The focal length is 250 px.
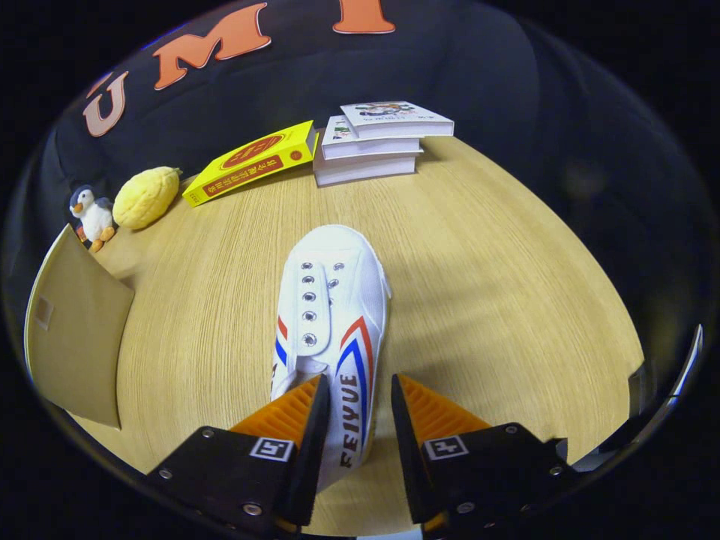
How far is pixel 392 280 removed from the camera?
228mm

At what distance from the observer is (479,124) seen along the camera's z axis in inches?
21.52

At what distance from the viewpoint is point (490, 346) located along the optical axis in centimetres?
17.0

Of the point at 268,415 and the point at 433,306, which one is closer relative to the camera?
the point at 268,415

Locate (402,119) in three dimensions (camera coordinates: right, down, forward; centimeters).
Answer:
(6.4, -26.2, 30.3)

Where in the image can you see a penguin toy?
(91, 214)

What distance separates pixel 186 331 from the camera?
209 millimetres

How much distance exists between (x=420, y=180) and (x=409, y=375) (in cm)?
31.1

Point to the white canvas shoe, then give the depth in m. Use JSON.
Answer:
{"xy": [328, 315], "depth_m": 0.155}

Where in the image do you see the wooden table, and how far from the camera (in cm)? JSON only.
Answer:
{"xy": [486, 300], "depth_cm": 20.1}

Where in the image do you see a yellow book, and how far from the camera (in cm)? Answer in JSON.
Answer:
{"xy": [253, 161], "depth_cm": 33.7}

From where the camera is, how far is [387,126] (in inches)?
11.86

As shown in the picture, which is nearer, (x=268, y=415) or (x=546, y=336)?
(x=268, y=415)

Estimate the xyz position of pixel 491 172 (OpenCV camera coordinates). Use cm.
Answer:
(22.6, -19.5, 35.1)

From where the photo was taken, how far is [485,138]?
581 millimetres

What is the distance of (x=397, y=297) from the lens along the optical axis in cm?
21.5

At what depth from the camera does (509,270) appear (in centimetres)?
22.0

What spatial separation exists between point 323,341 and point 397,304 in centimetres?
8.6

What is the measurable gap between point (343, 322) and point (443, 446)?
4.13 inches

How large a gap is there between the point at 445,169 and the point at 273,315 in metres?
0.365

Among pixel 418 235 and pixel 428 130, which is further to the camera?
pixel 428 130

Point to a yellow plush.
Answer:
[146, 197]
